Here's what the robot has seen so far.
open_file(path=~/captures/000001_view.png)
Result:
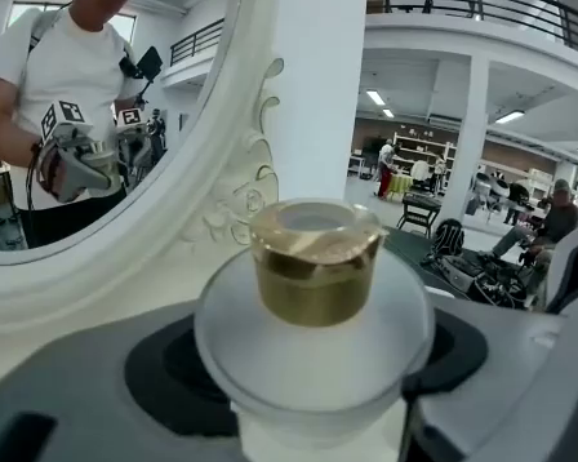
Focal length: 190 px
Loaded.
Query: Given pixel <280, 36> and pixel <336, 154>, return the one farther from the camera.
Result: Pixel <336, 154>
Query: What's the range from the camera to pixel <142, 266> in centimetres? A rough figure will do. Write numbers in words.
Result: Eighteen centimetres
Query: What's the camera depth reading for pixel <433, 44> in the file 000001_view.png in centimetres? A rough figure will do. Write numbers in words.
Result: One hundred thirty centimetres
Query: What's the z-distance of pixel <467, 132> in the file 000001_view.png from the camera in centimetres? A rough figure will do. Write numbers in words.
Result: One hundred fifty-six centimetres
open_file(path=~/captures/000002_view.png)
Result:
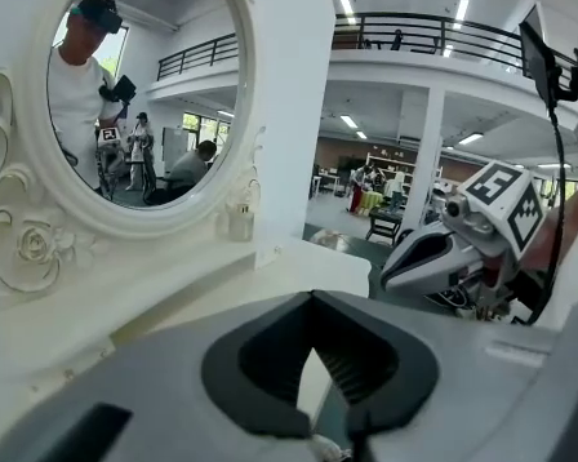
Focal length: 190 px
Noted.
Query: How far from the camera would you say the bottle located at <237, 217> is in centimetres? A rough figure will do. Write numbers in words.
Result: Fifty-two centimetres
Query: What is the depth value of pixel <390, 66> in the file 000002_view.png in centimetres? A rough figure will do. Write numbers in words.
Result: One hundred ninety-two centimetres
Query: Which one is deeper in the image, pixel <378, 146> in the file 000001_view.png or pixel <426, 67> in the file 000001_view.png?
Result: Pixel <378, 146> in the file 000001_view.png
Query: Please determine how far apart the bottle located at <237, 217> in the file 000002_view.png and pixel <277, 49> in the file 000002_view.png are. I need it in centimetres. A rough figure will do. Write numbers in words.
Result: Fifty-six centimetres
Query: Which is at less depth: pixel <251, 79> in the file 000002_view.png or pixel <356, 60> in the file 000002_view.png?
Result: Pixel <251, 79> in the file 000002_view.png
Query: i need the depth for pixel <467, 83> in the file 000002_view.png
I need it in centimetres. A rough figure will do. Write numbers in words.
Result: One hundred fifty-four centimetres
